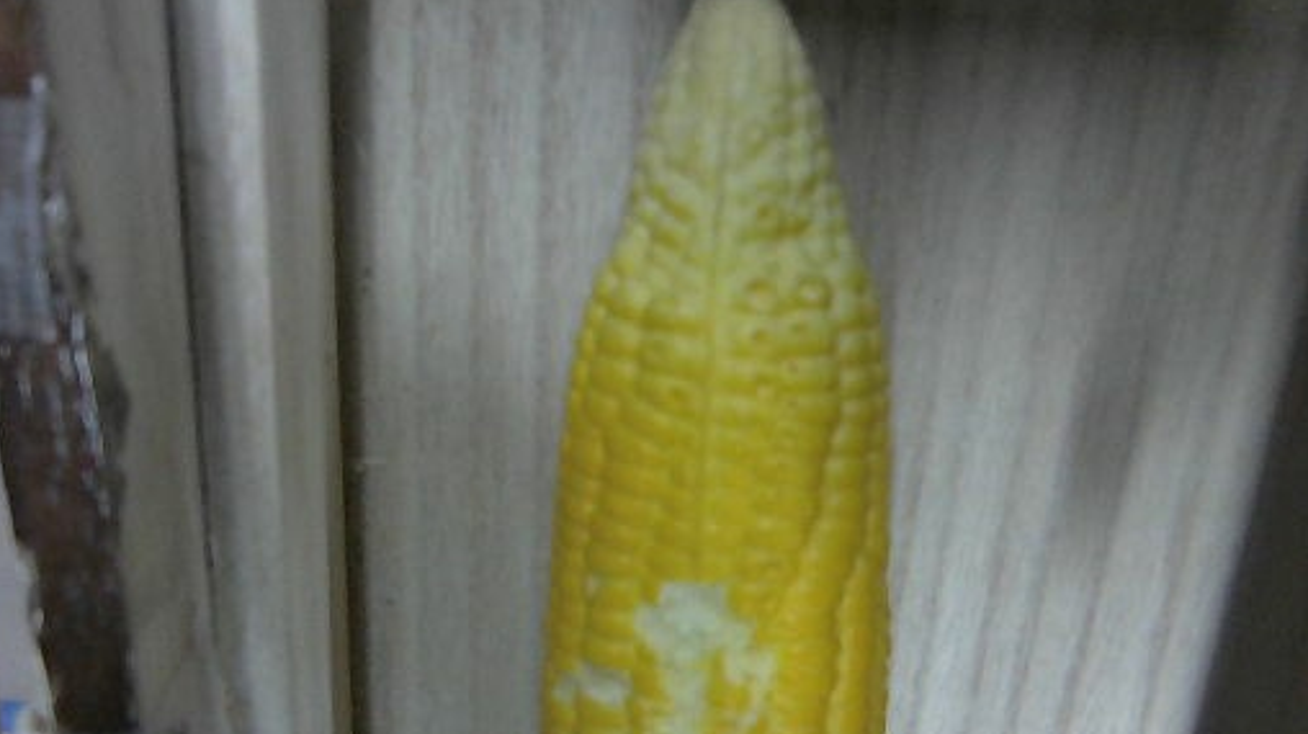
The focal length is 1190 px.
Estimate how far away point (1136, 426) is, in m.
0.21
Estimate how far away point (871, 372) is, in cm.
15.6
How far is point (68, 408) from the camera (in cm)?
14.7
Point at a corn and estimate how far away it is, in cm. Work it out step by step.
Location: (717, 606)
Edges: (555, 533), (887, 540)
Size in the image = √((887 - 555)² + (540 - 533)²) = 332 px
Physical size ≈ 4.4 cm
Distance = focal length × physical size / size in the image = 1190 × 4.4 / 332 = 15.8 cm
